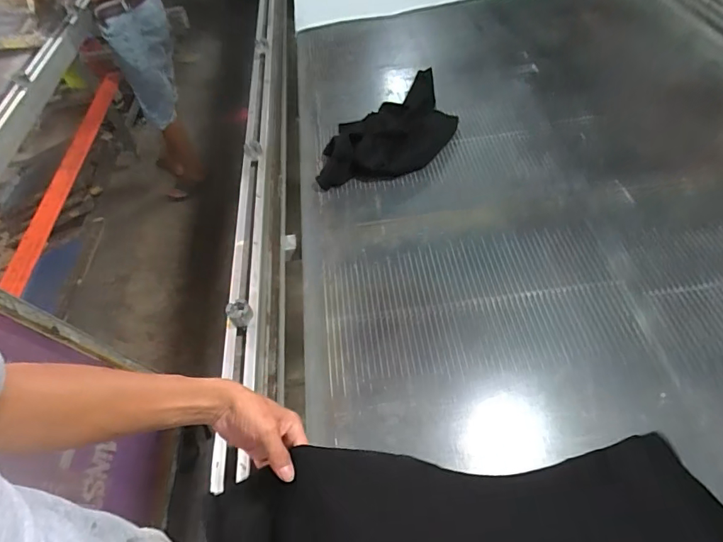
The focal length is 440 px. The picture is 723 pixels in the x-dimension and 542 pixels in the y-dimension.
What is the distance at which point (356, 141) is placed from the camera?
3.017 ft

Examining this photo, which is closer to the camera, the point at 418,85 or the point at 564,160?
the point at 564,160

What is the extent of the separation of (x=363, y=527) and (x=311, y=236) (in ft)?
1.640

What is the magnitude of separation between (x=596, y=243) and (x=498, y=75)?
591mm

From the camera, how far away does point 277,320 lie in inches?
30.78

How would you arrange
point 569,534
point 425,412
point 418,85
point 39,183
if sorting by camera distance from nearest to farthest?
point 569,534 → point 425,412 → point 418,85 → point 39,183

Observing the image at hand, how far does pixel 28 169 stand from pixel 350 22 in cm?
145.3

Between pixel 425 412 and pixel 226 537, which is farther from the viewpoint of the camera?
pixel 425 412

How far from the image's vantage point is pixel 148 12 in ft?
4.285

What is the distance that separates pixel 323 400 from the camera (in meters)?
0.657

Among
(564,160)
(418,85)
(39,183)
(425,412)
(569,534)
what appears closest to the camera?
(569,534)

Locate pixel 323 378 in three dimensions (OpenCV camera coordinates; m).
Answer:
(-0.059, 0.164, 0.680)

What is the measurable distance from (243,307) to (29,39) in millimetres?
1148

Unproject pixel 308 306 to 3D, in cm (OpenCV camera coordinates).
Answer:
(-9.1, 6.2, 77.0)

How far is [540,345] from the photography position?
70.1cm

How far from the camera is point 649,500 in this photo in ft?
1.719

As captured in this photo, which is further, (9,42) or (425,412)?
(9,42)

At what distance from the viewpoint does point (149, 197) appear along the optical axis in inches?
81.13

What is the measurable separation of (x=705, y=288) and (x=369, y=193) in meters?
0.603

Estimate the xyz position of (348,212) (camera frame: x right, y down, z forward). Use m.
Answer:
(-0.025, -0.118, 0.892)

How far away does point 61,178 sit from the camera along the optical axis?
138.8 cm

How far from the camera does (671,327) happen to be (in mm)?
687

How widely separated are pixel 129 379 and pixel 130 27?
4.242ft
